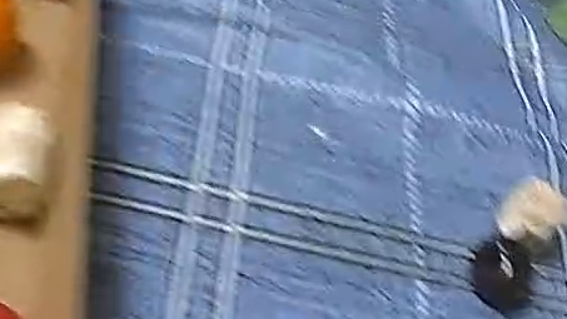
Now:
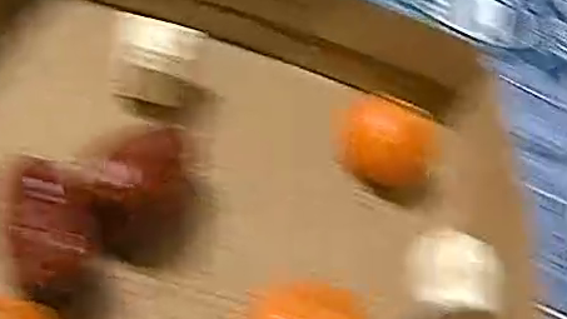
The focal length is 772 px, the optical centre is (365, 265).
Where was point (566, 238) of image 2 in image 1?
[188, 96]
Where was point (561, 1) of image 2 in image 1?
out of view
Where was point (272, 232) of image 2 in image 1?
out of view
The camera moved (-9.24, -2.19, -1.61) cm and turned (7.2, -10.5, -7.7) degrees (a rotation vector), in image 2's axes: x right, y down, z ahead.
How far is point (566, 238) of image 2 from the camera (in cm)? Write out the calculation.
In image 1: (188, 96)
Lens distortion: too large to triangulate
Estimated depth ≈ 31.9 cm
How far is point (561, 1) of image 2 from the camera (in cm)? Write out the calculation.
In image 1: out of view, so can't triangulate
Estimated depth ≈ 47.9 cm
